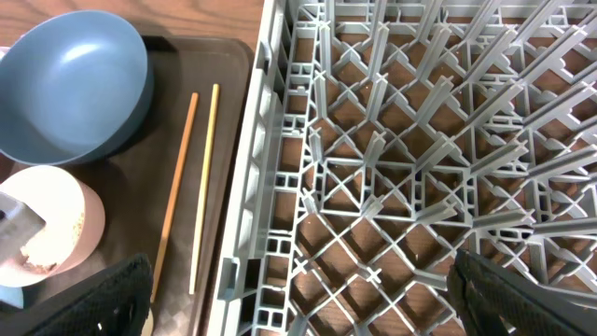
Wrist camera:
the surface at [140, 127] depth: 37.1 cm
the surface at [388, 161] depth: 32.0 cm
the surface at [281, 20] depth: 31.1 cm
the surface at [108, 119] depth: 37.8 cm
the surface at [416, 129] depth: 32.9 cm
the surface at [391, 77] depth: 35.0 cm
